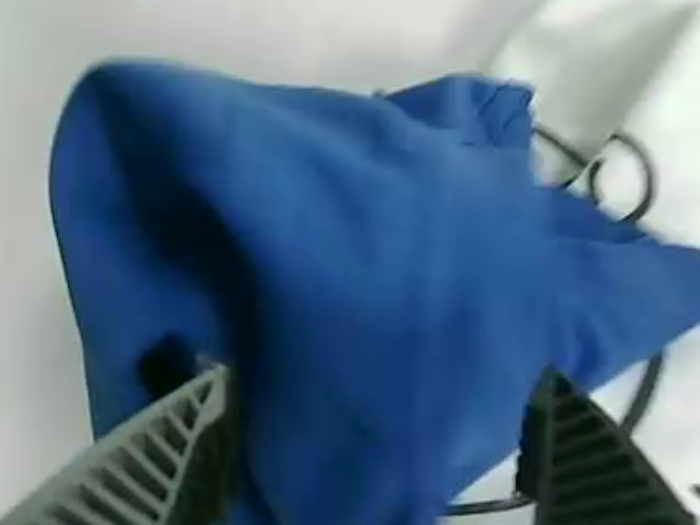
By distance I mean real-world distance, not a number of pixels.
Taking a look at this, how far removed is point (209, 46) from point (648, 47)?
6.21 inches

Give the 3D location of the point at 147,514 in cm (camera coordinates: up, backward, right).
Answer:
(-2.9, -9.7, -2.3)

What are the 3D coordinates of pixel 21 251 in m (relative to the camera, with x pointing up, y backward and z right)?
(0.005, -0.346, -0.137)

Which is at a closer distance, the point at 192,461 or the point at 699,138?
the point at 192,461

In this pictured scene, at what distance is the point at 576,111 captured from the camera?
260 millimetres

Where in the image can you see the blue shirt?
[379, 273]

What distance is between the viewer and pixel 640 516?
0.097 meters

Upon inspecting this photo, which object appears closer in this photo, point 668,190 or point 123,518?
point 123,518

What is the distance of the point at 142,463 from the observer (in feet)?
0.332

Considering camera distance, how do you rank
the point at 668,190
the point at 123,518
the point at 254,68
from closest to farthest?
the point at 123,518 → the point at 668,190 → the point at 254,68

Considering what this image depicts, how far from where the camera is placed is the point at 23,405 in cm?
34.1

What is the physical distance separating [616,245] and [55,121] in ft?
0.762

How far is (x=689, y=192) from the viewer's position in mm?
231

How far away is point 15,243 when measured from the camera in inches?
13.65

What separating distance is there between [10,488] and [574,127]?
0.845ft

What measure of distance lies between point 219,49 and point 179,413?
0.769 feet

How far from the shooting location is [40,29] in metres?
0.348

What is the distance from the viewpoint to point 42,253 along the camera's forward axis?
1.124 feet
